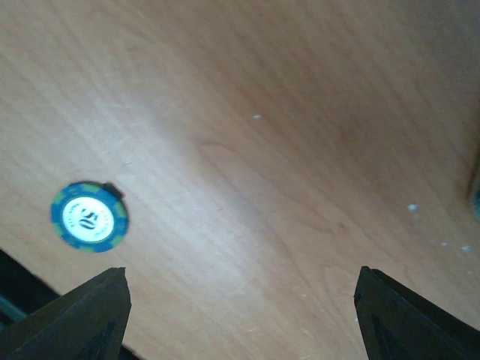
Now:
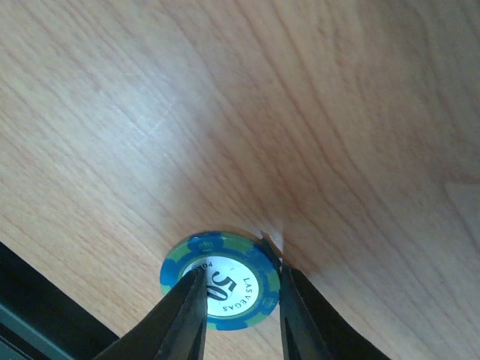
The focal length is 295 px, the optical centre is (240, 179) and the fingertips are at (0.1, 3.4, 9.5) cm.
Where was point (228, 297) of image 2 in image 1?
[95, 226]
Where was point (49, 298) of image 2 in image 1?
out of view
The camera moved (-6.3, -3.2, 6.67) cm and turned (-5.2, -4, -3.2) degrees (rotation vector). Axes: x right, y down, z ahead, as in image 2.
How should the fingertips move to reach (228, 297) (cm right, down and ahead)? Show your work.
In image 1: (95, 226)
Lens distortion: small
With the camera's turn undone = (95, 226) rotated by (5.2, 4, 3.2) degrees = (119, 191)
Shift in x = 119 - 228 = -109 px
Pixels from centre = 119 - 240 = -121 px
Depth = (focal length · move right - pixels from centre · move ahead) / shift = (295 · (-6.3) - (-121) · 6.67) / (-109) = (-1858.5 - (-807.07)) / (-109) = -1051.43 / (-109) = 9.6 cm
Right of the camera = (x - centre x) · depth / focal length = (228 - 240) · 9.6 / 295 = -0.4 cm
Down from the camera = (y - centre y) · depth / focal length = (297 - 179) · 9.6 / 295 = 3.8 cm
From the fingertips = (right, down, depth) - fingertips = (-0.4, 3.8, 9.6) - (0.1, 3.4, 9.5) = (-0.5, 0.4, 0.1) cm
Would the fingertips close on that exact spot? yes
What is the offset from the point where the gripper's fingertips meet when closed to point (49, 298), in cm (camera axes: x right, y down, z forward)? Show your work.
In image 1: out of view, so can't triangulate
Estimated depth ≈ 11.7 cm
Right of the camera = (x - centre x) · depth / focal length = (49 - 240) · 11.7 / 295 = -7.6 cm
Down from the camera = (y - centre y) · depth / focal length = (298 - 179) · 11.7 / 295 = 4.7 cm
From the fingertips = (right, down, depth) - fingertips = (-7.6, 4.7, 11.7) - (0.1, 3.4, 9.5) = (-7.7, 1.3, 2.2) cm
Would the fingertips close on that exact spot? no
